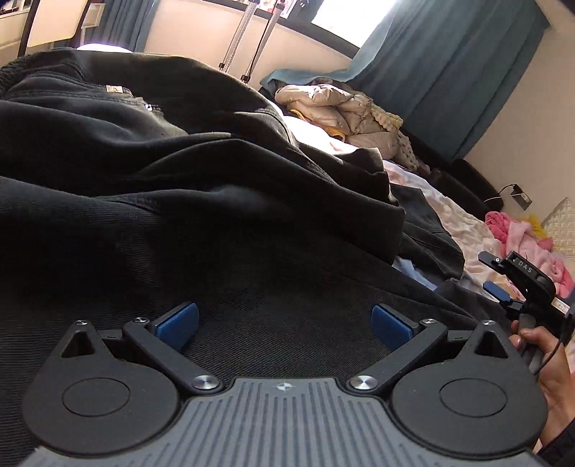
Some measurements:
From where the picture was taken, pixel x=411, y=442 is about 1.5 inches away.
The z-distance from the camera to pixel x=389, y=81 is 52.1 inches.
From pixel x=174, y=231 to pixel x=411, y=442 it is 6.5 inches.
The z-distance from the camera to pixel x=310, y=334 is 7.0 inches.
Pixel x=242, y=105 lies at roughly 10.9 inches from the camera.
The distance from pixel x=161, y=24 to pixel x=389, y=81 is 54.9 inches.
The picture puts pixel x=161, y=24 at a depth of 41.5 inches.
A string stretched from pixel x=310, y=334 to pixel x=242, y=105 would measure 9.8 inches.
